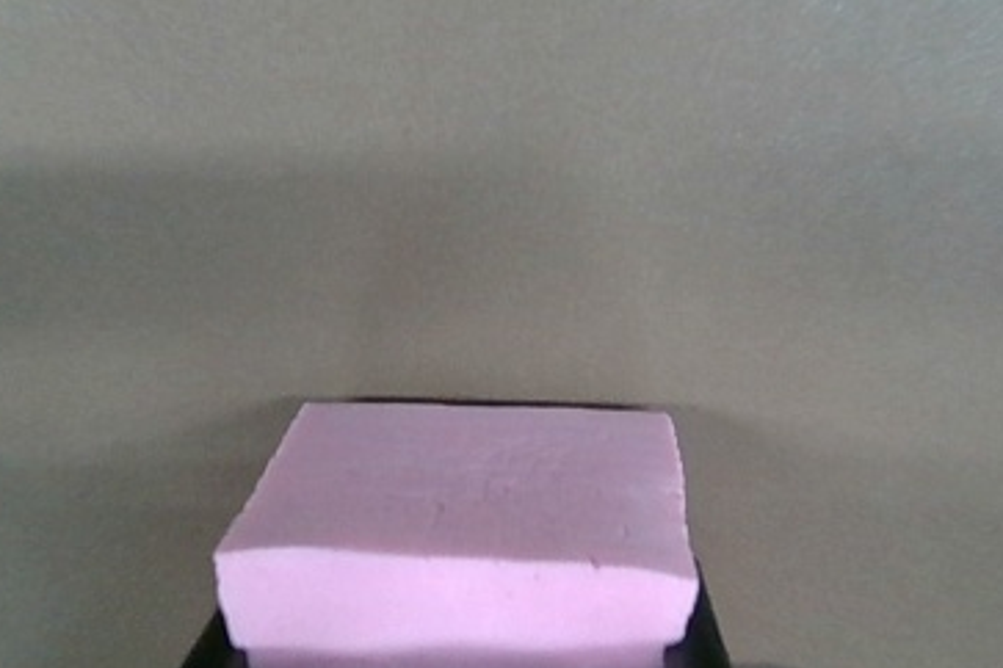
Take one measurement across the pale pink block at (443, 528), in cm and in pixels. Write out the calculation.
Physical size ~ 5.6 cm
Edge pixels: (230, 528), (683, 528)
Apparent size = 683 - 230 = 453 px
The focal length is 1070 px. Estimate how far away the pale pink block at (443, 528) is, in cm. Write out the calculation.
Depth = focal length * physical size / apparent size = 1070 * 5.6 / 453 = 13.2 cm
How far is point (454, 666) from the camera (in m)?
0.127
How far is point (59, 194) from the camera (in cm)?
18.9
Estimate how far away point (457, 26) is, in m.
0.186
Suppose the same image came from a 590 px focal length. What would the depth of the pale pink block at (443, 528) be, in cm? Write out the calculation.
Depth = focal length * physical size / apparent size = 590 * 5.6 / 453 = 7.3 cm
